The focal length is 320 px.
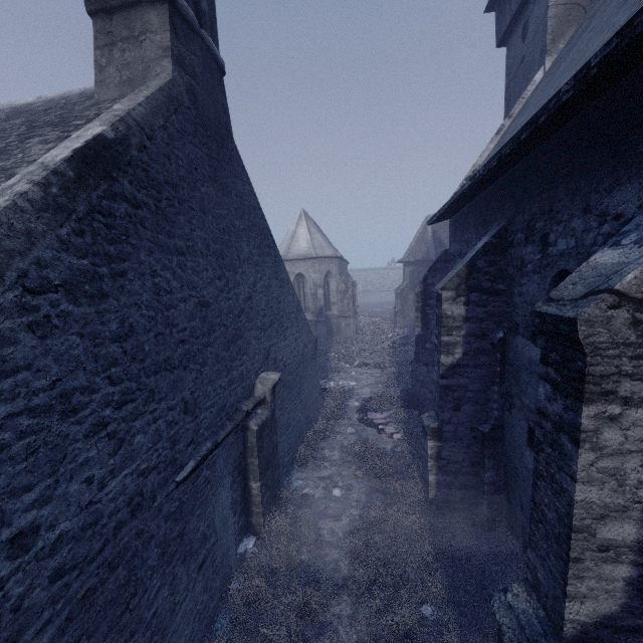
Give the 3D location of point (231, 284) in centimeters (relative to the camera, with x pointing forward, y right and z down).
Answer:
(625, -175, -71)

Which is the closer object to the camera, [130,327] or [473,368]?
[130,327]

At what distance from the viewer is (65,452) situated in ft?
8.64

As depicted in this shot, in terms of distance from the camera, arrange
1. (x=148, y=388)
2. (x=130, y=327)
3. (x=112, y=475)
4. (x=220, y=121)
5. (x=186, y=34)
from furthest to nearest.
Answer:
(x=220, y=121) → (x=186, y=34) → (x=148, y=388) → (x=130, y=327) → (x=112, y=475)

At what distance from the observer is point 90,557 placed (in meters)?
2.84

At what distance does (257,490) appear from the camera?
21.7 ft

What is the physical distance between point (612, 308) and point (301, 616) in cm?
606

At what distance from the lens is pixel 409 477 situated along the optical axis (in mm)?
8680

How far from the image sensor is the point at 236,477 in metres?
6.30

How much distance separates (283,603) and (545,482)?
4524 mm

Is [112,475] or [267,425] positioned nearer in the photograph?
[112,475]

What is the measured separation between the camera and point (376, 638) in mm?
4520

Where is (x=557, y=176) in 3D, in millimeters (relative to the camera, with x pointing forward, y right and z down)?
(4379, 3209, -1977)

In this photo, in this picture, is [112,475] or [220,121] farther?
[220,121]

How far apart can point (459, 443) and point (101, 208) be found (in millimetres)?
7159

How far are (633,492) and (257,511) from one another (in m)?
6.28

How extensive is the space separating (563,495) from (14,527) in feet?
13.2

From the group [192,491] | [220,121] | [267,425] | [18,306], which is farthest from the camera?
[267,425]

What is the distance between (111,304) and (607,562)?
15.4 ft

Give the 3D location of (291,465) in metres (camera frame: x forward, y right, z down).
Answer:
(9.35, -0.86, 4.19)

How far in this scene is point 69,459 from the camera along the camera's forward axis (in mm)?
2666

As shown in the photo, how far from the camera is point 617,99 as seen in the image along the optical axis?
327 centimetres

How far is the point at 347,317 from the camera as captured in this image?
28797 millimetres
